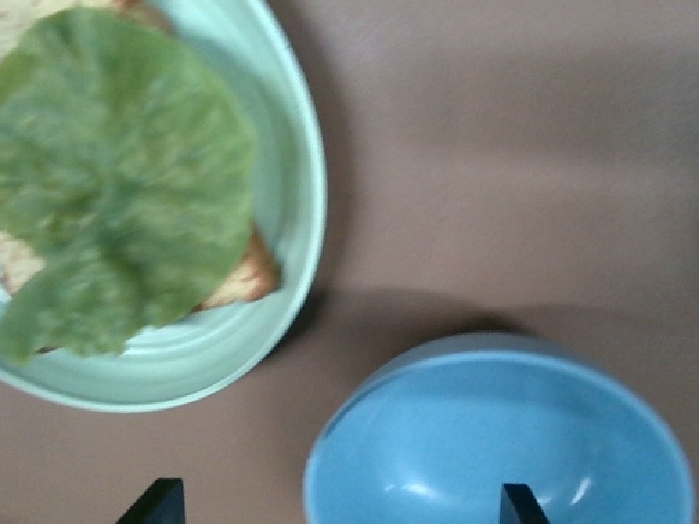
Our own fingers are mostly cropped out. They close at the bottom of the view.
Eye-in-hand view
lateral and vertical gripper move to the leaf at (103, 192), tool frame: Left 8.8 centimetres, up 10.1 centimetres.
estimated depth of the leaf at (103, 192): 19.2 centimetres.
